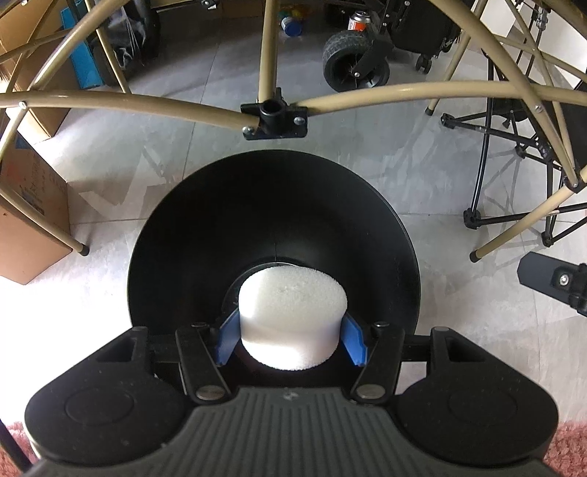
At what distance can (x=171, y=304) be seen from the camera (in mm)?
220

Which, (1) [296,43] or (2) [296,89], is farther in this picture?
(1) [296,43]

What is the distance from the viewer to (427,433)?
0.042 m

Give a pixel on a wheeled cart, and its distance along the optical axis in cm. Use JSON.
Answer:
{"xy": [354, 60], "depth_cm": 54.7}

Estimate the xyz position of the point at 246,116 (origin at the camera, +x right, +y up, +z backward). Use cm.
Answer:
(-3.3, 9.3, -18.1)

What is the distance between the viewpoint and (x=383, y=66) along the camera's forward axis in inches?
20.80

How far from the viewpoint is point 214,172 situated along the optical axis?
0.728 feet

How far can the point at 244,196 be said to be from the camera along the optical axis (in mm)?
257

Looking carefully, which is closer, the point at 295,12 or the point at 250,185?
the point at 250,185

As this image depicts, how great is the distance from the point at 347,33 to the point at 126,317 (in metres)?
0.795

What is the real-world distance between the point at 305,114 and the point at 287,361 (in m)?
0.163

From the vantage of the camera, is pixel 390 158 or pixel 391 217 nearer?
pixel 391 217

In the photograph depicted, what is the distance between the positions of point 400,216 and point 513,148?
0.587 meters

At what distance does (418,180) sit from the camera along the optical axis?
0.554 metres

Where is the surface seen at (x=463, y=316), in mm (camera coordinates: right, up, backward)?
(337, -140, -450)

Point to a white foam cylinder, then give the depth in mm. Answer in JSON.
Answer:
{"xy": [292, 312], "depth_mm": 120}

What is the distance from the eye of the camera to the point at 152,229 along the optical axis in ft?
0.648

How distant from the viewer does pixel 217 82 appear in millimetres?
648

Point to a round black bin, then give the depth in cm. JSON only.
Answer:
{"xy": [205, 235], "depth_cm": 26.0}

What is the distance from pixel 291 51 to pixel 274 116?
75.6 centimetres
